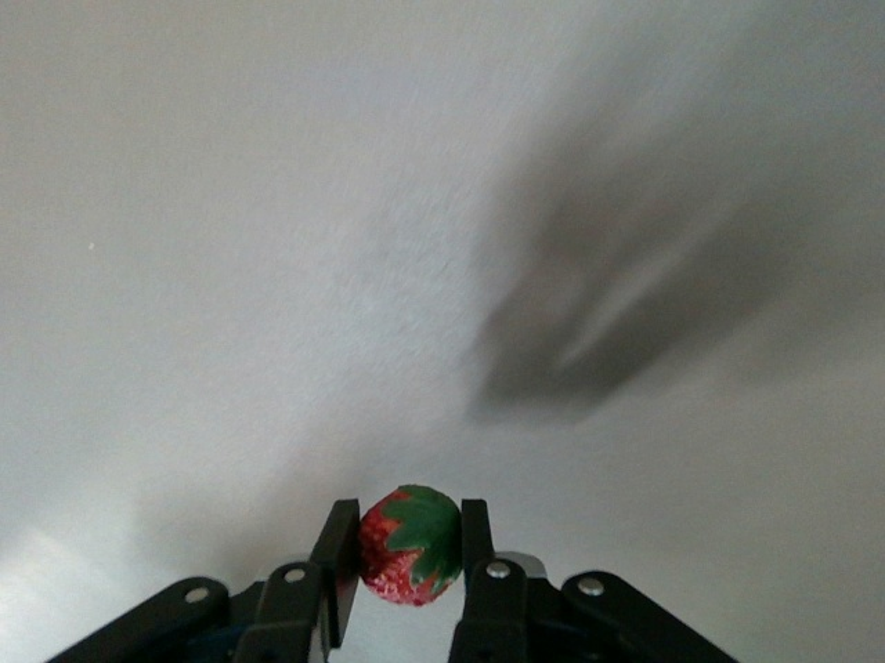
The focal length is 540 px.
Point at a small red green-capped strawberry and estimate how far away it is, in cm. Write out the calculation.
Location: (410, 544)
Opposite edges: (409, 485), (412, 605)
Apparent span = √((412 − 409)² + (605 − 485)²) = 120 px
Physical span ≈ 3.1 cm
Distance from the camera = focal length × physical span / apparent span = 540 × 3.1 / 120 = 13.9 cm
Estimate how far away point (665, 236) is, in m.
0.14
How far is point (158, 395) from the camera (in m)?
0.24
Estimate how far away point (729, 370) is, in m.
0.15
